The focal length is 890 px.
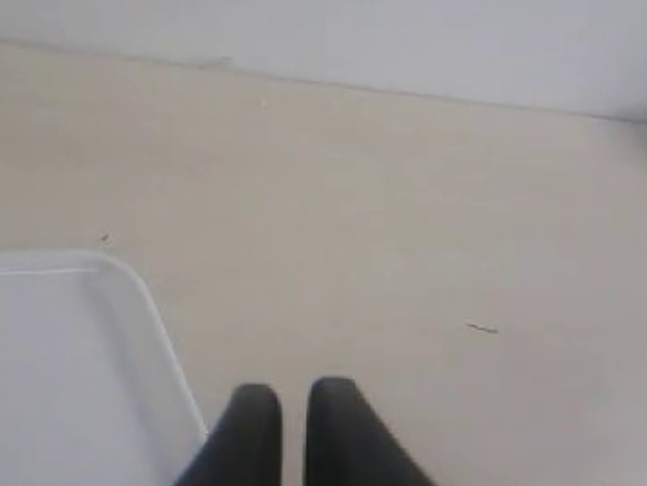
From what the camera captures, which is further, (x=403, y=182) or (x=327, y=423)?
(x=403, y=182)

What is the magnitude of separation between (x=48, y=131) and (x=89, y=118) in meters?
0.033

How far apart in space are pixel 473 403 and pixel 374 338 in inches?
2.68

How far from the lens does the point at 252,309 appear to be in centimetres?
49.5

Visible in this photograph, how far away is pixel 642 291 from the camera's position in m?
0.686

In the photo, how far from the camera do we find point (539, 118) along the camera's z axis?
0.825 m

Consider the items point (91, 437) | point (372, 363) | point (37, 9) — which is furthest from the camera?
point (37, 9)

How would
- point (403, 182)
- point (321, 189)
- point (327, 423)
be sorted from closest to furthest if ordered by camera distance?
point (327, 423) < point (321, 189) < point (403, 182)

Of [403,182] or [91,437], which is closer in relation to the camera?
[91,437]

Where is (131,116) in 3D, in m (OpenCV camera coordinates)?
(-0.123, -0.081, 0.568)

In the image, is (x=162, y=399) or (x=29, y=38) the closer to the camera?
(x=162, y=399)

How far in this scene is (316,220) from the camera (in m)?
0.576

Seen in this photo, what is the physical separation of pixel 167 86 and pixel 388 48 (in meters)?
0.175

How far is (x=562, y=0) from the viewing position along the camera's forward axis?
0.707 meters

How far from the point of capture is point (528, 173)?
2.436 ft

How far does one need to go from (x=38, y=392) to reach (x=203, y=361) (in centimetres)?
8.7

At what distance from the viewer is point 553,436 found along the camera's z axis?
526 mm

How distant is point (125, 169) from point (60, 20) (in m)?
0.109

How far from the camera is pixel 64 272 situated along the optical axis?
45.1 centimetres

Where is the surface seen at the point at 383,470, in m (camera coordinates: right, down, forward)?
(0.006, 0.023, 0.091)

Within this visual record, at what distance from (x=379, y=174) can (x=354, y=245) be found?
90 mm

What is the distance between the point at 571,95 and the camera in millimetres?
808

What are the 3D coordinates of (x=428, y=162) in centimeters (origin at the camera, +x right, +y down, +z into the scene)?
(8.1, -6.2, 68.8)
